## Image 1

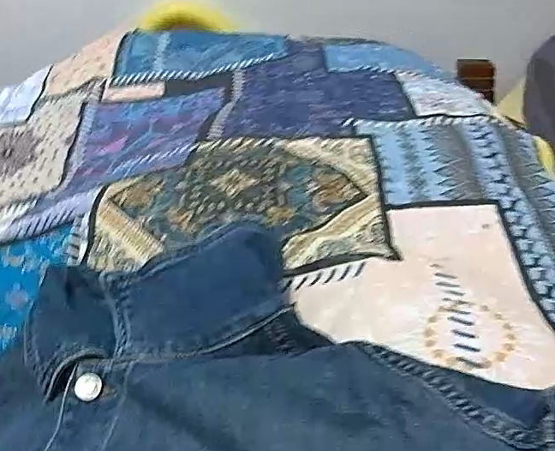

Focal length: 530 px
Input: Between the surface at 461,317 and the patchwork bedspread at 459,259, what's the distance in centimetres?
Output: 8.5 centimetres
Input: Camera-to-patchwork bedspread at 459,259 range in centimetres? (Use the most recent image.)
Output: 36.9 centimetres
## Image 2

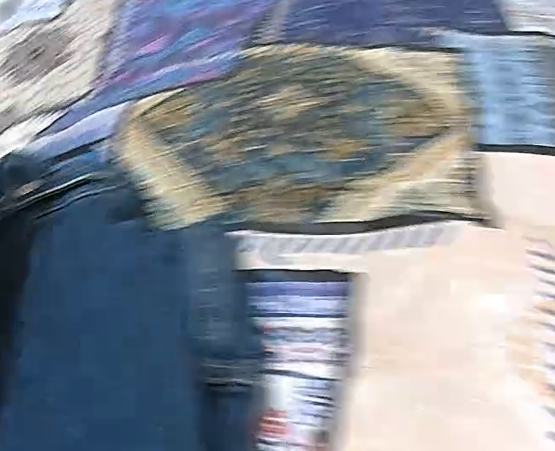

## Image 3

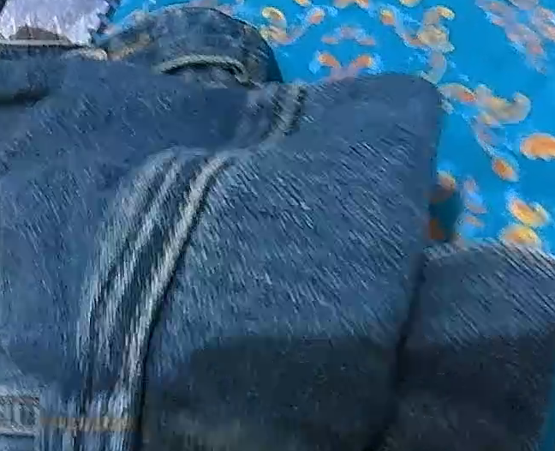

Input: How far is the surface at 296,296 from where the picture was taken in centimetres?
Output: 7.5 centimetres
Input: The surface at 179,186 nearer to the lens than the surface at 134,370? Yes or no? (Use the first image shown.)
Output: no
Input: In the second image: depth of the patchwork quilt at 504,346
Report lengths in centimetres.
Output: 21.4 centimetres
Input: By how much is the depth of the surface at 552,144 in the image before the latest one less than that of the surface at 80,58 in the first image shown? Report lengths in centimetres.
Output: 47.5 centimetres
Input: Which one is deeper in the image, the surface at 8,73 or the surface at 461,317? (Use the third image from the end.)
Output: the surface at 8,73
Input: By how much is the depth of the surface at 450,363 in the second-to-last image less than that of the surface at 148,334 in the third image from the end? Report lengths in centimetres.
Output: 9.9 centimetres
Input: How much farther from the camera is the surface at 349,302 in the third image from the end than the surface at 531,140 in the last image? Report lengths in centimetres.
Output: 19.1 centimetres
